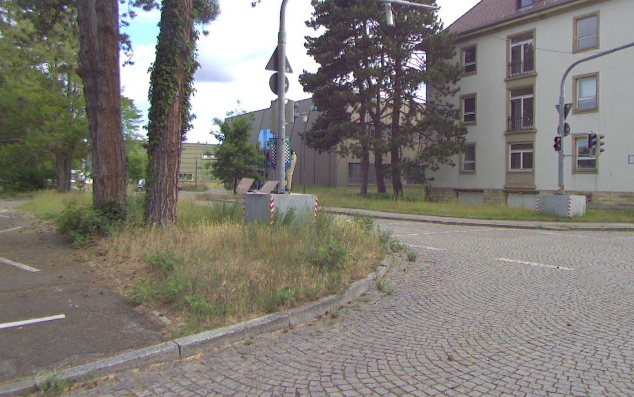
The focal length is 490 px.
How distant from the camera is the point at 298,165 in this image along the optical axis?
180ft

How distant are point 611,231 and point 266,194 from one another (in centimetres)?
1086

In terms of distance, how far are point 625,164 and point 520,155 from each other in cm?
653

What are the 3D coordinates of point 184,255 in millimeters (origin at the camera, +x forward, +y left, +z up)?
(7520, 2042, -841)

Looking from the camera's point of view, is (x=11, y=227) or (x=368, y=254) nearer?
(x=368, y=254)

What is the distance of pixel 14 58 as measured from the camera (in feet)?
117

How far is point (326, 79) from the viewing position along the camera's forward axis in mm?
33378

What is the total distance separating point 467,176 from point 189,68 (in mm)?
29231

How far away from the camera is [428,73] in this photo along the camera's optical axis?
102 feet

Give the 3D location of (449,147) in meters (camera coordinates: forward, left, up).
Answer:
(31.51, -8.46, 3.14)

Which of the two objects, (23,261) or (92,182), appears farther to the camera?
(92,182)

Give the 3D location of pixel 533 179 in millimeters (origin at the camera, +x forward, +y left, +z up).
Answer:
(32028, -13961, 1183)

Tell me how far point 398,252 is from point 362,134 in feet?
72.1

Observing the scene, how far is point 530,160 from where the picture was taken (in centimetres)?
3211

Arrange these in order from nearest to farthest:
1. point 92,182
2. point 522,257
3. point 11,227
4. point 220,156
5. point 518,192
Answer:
1. point 522,257
2. point 92,182
3. point 11,227
4. point 518,192
5. point 220,156

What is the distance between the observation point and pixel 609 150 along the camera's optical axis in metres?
28.2

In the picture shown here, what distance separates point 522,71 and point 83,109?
1154 inches

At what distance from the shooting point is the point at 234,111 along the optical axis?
135 feet

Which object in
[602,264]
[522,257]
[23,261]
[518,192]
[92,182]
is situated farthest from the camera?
[518,192]

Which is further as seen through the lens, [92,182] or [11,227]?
[11,227]

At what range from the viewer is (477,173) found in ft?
117

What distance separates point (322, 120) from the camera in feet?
116

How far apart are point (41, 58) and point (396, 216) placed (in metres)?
36.4
